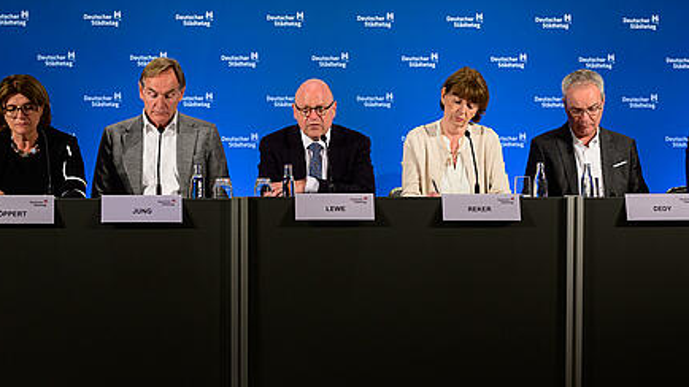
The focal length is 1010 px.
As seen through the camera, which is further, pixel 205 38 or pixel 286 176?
pixel 205 38

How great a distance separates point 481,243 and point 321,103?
2.15 meters

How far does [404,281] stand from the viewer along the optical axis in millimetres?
3874

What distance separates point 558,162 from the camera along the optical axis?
535 centimetres

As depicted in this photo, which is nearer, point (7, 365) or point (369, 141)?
point (7, 365)

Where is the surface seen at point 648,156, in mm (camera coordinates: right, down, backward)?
(1912, -235, -6255)

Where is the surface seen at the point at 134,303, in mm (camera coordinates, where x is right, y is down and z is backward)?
(-795, 417, -3845)

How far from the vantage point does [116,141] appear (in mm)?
5658

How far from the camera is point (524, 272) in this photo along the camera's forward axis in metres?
3.89

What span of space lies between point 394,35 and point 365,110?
1.64 feet

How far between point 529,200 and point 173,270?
1396 millimetres

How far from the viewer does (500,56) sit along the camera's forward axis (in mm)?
6243

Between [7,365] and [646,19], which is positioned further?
[646,19]

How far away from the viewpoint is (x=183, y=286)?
3853mm

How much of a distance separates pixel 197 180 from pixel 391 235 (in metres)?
0.80

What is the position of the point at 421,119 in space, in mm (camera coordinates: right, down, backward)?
(482, -461, -6267)

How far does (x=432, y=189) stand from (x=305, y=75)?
1.45 meters

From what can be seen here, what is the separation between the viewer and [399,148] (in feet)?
20.5

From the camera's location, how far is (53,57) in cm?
625

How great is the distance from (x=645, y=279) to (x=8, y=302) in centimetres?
244

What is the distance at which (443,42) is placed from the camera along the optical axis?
6237 millimetres
